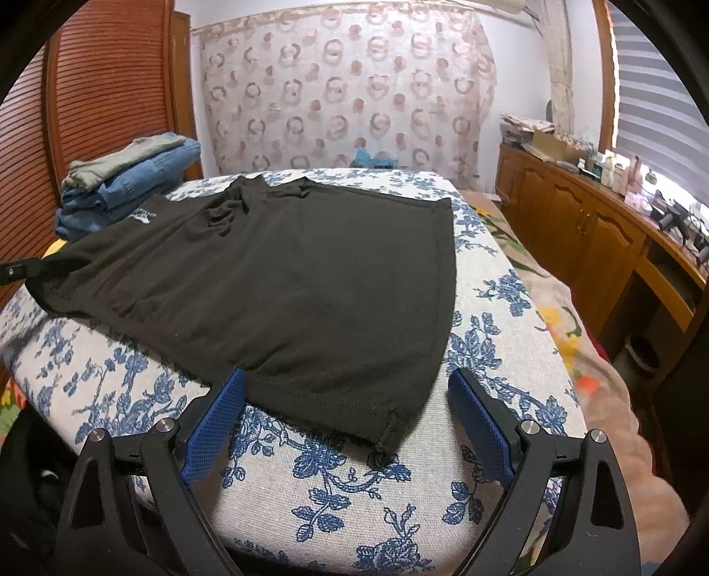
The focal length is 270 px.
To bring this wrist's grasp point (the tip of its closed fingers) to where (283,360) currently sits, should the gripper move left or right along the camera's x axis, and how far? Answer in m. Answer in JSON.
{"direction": "left", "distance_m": 0.031}

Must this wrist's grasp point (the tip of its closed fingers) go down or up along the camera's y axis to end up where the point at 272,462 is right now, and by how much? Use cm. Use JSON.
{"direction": "down", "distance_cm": 3.0}

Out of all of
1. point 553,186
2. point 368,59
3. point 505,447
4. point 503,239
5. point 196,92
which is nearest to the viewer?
point 505,447

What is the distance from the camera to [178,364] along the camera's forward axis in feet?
0.402

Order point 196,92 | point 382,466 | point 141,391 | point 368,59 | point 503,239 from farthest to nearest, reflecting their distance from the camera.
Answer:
point 196,92 > point 368,59 > point 503,239 > point 141,391 > point 382,466

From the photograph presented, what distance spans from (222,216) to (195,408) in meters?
0.230

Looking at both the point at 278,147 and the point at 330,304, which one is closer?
the point at 330,304

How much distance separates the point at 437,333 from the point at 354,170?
0.358 metres

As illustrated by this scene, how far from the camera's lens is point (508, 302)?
0.524 feet

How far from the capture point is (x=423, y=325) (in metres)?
0.140

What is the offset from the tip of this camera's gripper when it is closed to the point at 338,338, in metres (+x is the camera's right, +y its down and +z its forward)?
(-0.005, -0.015, 0.005)

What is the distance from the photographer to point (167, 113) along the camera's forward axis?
90.3 centimetres

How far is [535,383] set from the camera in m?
0.111

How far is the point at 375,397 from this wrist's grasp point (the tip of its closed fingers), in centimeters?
2.5

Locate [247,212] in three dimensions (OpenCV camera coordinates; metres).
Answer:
(-0.102, -0.083, 0.258)

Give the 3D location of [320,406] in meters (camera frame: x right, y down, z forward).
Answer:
(-0.011, 0.045, 0.102)

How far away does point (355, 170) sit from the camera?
414mm

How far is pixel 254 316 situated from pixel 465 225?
0.710 feet

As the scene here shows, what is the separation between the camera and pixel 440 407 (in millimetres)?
108

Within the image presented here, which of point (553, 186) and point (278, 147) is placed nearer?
point (553, 186)

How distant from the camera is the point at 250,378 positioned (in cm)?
11.5

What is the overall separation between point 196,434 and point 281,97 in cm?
224.3

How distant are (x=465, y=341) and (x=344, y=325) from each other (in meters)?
0.067

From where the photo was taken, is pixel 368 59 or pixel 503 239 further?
pixel 368 59

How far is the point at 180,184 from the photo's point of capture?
17.44 inches

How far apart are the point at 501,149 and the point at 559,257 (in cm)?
109.0

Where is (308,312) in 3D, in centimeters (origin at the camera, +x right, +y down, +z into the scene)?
(-2.1, 1.0, 14.8)
